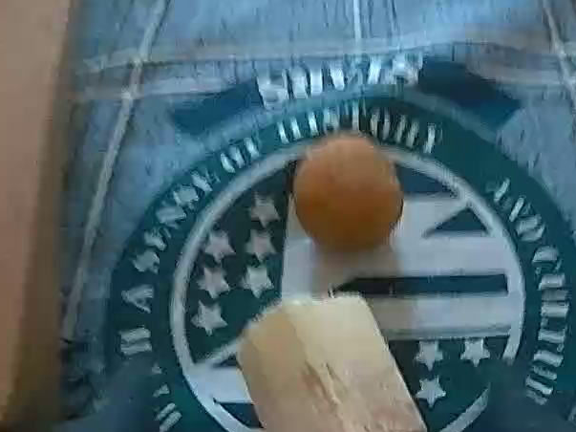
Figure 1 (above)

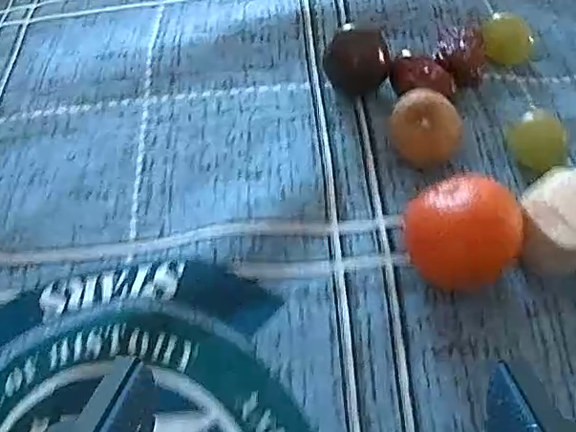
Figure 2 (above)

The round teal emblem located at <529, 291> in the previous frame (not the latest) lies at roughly 0.14 metres from the camera.
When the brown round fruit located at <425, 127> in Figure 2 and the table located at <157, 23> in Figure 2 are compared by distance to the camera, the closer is the brown round fruit.
